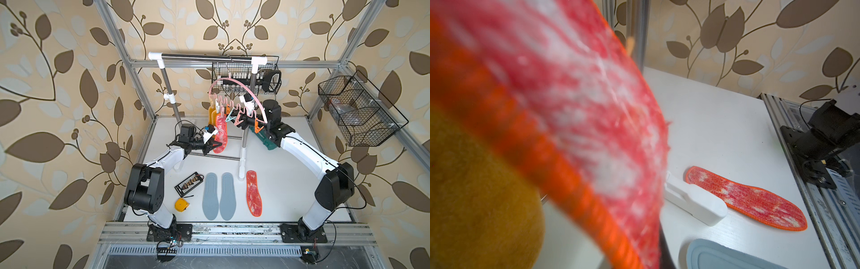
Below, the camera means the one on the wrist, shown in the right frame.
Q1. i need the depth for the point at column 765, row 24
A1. ~52.2 centimeters

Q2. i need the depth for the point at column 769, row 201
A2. ~31.4 centimeters

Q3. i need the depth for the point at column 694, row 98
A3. ~55.6 centimeters

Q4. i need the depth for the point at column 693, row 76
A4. ~71.1 centimeters

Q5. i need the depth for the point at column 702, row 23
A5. ~57.9 centimeters

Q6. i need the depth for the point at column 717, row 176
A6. ~33.3 centimeters

